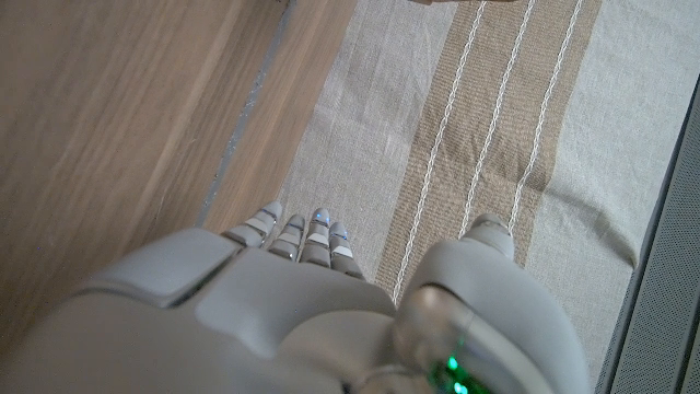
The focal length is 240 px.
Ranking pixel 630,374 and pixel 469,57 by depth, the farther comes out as pixel 630,374.
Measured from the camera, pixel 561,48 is 579 millimetres away.
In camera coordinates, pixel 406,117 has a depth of 556 millimetres.
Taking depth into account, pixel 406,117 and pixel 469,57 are 201 millimetres apart.
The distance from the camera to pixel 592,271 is 569 millimetres.
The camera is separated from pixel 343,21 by 515 millimetres.
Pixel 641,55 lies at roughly 588 millimetres from the camera.
